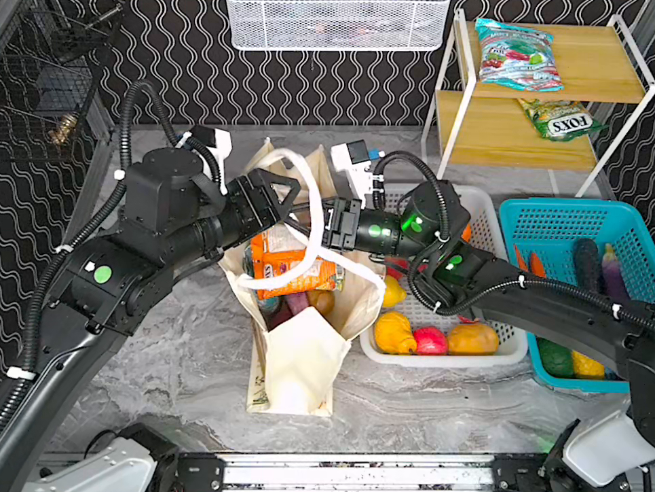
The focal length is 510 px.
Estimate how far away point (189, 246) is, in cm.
51.8
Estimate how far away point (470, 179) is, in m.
1.13
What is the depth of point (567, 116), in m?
0.99
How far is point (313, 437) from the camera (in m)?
0.81
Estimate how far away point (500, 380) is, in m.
0.86
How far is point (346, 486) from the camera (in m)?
0.77
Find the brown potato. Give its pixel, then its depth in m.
(324, 300), 0.856 m
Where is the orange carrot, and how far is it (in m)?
(535, 266), 0.980 m
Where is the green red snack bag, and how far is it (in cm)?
(520, 58), 81.9 cm
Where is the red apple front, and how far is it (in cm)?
(429, 340), 83.2 cm
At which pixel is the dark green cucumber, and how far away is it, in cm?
(586, 249), 97.6 cm
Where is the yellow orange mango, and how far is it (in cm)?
(463, 338), 84.3 cm
